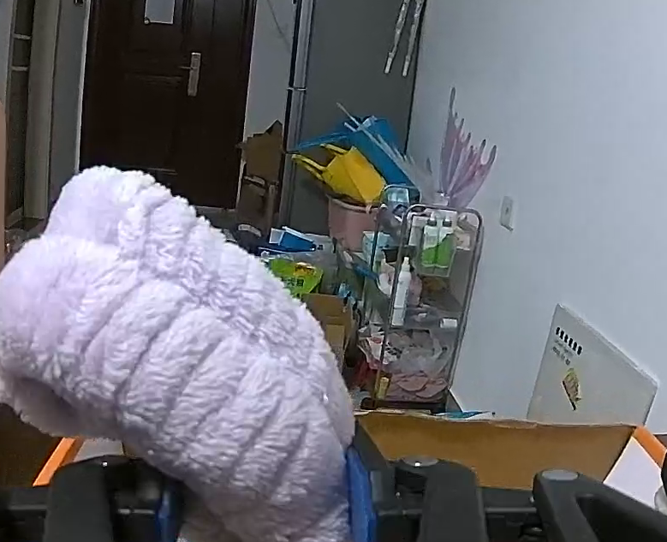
Could you estimate how far the surface at (642, 233) is from the camera?
A. 5.27 m B. 11.45 m C. 1.12 m D. 2.43 m

C.

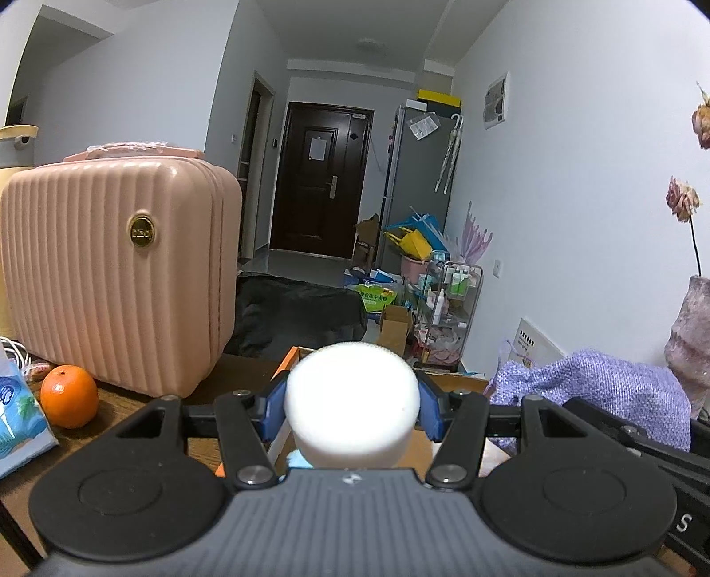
Could you estimate how far the surface at (262, 141) is from the camera?
A. 1.82 m B. 0.95 m C. 3.46 m

C.

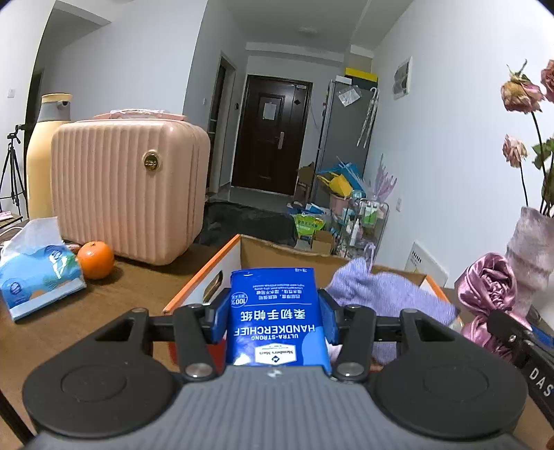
Could you estimate how far the surface at (110, 159) is from the camera?
A. 0.33 m B. 0.18 m

A.

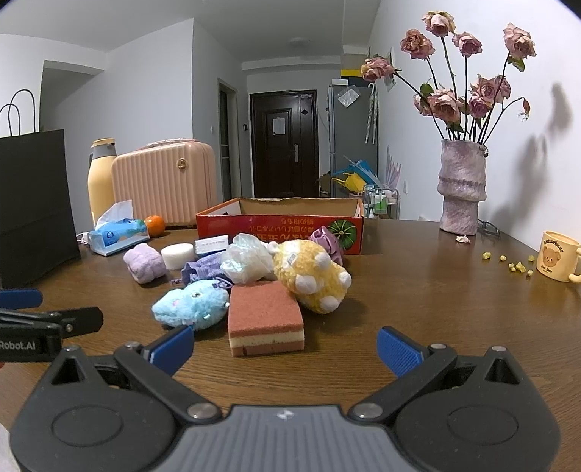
Could you estimate how far the surface at (345, 49) is from the camera?
A. 1.72 m B. 6.19 m C. 3.27 m D. 11.73 m

C.

